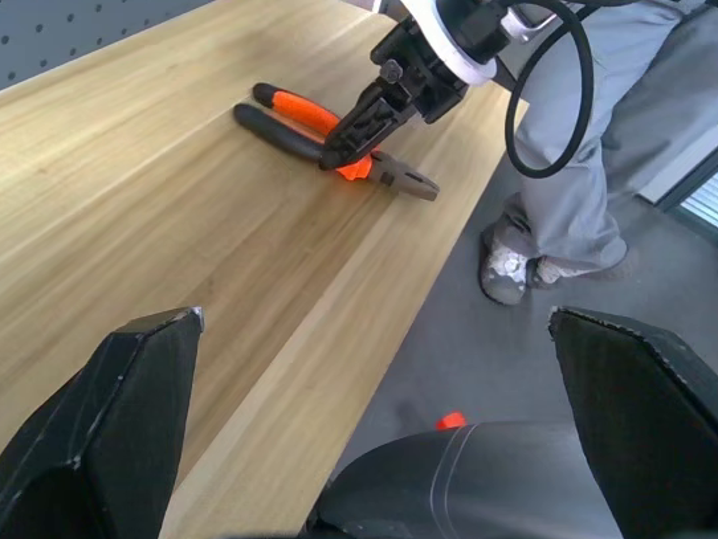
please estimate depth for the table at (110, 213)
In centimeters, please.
28.0 centimeters
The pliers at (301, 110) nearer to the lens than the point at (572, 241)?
yes
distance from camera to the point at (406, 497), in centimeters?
36.8 centimeters
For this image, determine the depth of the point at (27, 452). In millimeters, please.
58 millimeters
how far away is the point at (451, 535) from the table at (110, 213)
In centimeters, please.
28.4 centimeters
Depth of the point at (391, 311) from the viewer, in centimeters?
31.3 centimeters
